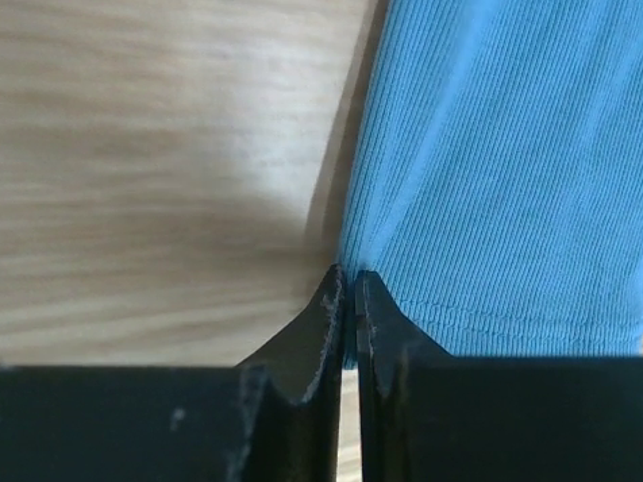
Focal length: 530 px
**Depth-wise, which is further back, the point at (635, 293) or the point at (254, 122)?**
the point at (635, 293)

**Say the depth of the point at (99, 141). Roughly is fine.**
approximately 5 in

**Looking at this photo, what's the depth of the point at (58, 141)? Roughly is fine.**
approximately 4 in

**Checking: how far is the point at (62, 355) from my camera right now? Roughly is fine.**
approximately 5 in

